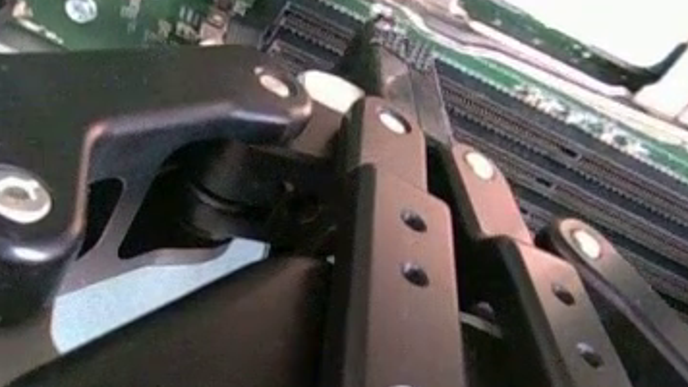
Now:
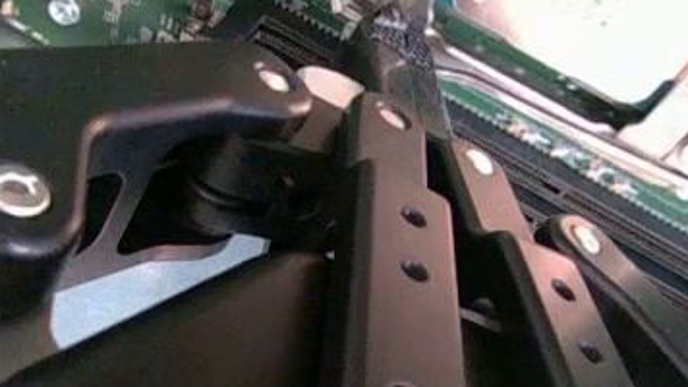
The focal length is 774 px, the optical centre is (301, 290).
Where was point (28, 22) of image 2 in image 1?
[41, 22]
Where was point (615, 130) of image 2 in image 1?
[631, 92]
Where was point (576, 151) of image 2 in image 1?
[591, 116]
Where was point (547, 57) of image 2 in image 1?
[568, 26]
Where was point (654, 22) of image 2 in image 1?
out of view
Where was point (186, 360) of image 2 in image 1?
on the gripper
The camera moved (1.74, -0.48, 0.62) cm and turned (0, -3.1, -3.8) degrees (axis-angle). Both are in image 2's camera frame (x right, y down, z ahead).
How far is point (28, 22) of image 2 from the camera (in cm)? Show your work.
In image 1: (41, 22)
Lens distortion: small
Without the rotation = (41, 22) rotated by (0, 3.1, 3.8) degrees = (105, 11)
Shift in x = 105 - 28 = 77 px
Pixels from centre = 105 - 301 = -196 px
Depth = (focal length · move right - pixels from centre · move ahead) / shift = (774 · 1.74 - (-196) · 0.62) / 77 = (1346.76 - (-121.52)) / 77 = 1468.28 / 77 = 19.1 cm
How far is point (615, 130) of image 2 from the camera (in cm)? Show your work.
In image 1: (631, 92)
Lens distortion: small
Without the rotation = (631, 92) rotated by (0, 3.1, 3.8) degrees = (695, 111)
Shift in x = 695 - 615 = 80 px
Pixels from centre = 695 - 301 = 394 px
Depth = (focal length · move right - pixels from centre · move ahead) / shift = (774 · 1.74 - 394 · 0.62) / 80 = (1346.76 - 244.28) / 80 = 1102.48 / 80 = 13.8 cm
